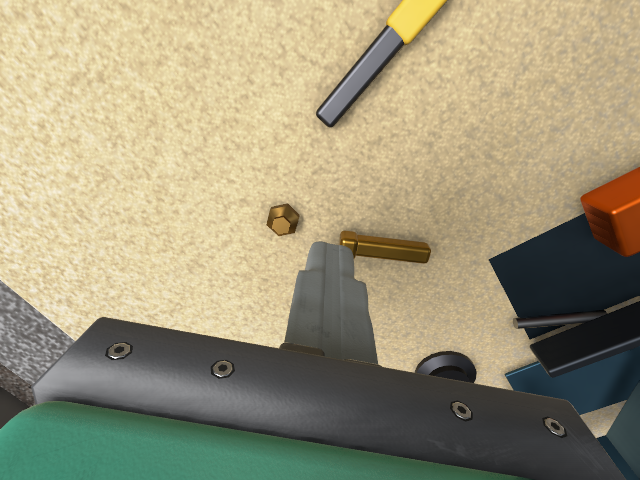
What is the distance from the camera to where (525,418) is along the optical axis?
0.237ft

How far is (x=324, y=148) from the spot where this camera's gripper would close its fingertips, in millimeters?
73

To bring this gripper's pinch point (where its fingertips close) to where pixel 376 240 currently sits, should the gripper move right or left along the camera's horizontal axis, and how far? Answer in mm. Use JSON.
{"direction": "right", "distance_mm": 32}

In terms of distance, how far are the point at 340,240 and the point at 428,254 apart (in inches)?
2.24

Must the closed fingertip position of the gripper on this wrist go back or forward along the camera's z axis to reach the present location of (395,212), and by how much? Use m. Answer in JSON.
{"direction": "forward", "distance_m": 0.050}

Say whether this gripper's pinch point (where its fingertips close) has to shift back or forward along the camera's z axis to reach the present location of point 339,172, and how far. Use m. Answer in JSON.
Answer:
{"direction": "forward", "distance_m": 0.040}

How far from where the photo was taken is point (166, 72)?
184 mm

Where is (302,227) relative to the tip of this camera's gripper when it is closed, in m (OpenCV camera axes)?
(-0.016, -0.019, 0.057)

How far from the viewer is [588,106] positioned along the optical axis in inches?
7.22

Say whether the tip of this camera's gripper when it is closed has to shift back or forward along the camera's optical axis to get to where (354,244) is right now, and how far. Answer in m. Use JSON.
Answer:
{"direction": "forward", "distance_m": 0.044}

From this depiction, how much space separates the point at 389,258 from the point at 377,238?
0.049 ft

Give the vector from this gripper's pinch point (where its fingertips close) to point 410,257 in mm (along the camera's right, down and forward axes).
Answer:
(54, 1, 50)

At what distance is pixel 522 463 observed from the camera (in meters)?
0.063

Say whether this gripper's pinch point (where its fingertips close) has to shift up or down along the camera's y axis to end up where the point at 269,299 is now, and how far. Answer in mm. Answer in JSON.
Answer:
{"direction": "down", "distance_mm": 34}

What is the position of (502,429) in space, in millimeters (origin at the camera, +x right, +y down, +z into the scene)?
(37, 39, 69)

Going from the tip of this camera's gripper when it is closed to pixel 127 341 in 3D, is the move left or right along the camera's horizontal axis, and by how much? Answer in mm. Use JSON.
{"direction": "left", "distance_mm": 44}

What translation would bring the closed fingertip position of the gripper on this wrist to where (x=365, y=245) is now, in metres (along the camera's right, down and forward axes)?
(0.025, -0.007, 0.048)

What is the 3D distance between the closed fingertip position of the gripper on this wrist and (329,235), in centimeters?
6.0

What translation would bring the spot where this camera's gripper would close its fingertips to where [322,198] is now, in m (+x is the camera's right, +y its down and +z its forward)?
(-0.003, -0.037, 0.048)

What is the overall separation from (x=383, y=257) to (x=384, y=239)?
0.012 m
